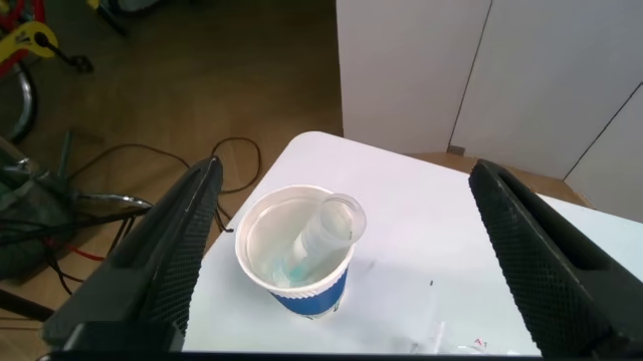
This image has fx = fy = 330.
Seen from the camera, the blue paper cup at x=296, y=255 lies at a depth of 21 centimeters.
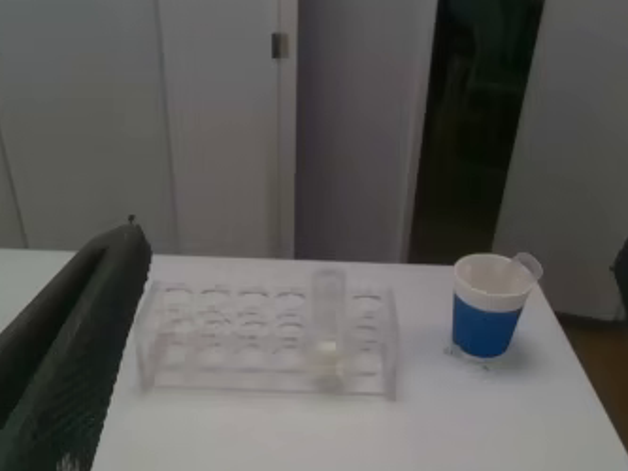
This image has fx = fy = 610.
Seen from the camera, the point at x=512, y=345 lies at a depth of 63 centimeters.
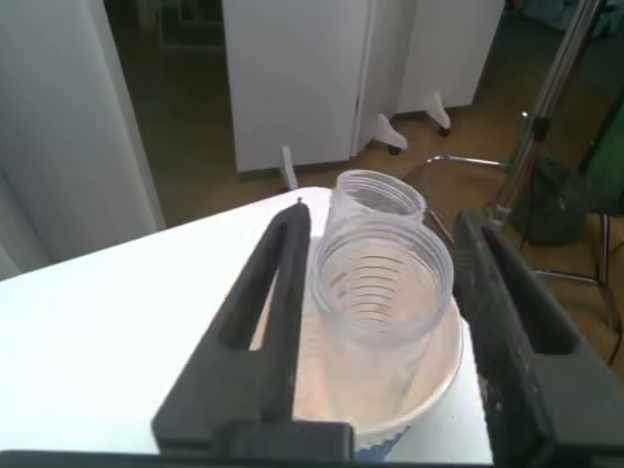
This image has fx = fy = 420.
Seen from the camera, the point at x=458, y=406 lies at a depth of 20 centimeters.
